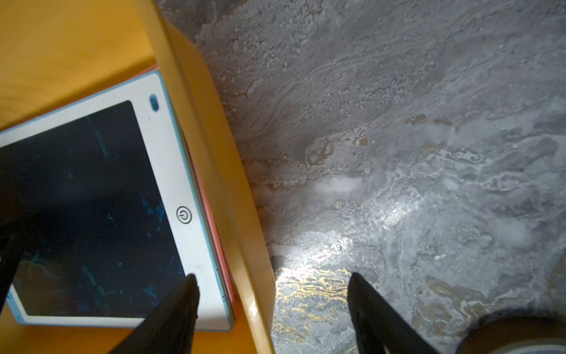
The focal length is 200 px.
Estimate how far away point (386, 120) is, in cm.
13.0
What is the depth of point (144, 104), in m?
0.119
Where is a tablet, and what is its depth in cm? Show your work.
Location: (99, 187)
Opposite edges: (68, 106), (124, 326)
Size in the image = √((124 − 68)² + (326 − 106)²) = 227 px
Actual size ≈ 16.5 cm
Distance = focal length × actual size / size in the image = 200 × 16.5 / 227 = 14.5 cm
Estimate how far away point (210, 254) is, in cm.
12.9
